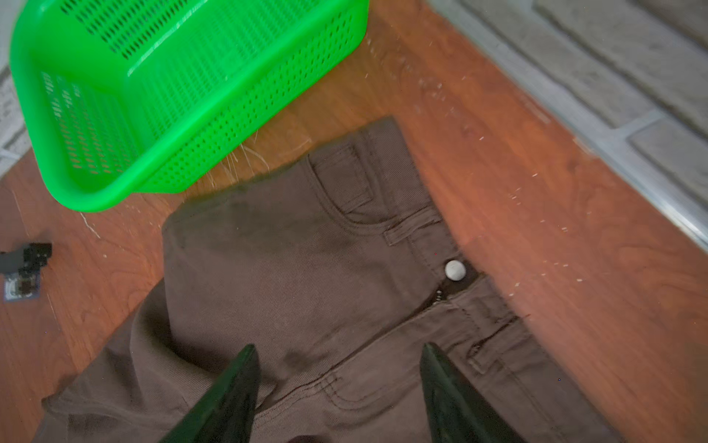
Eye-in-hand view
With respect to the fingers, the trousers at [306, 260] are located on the left.
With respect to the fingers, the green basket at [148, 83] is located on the left.
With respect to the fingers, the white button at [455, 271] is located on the right.
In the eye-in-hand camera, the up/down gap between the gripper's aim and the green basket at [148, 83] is 4 inches up.
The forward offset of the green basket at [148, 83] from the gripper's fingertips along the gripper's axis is 13 inches.
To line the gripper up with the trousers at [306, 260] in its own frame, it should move 2 inches left and 2 inches down.
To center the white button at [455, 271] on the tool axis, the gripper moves 4 inches right and 2 inches down.
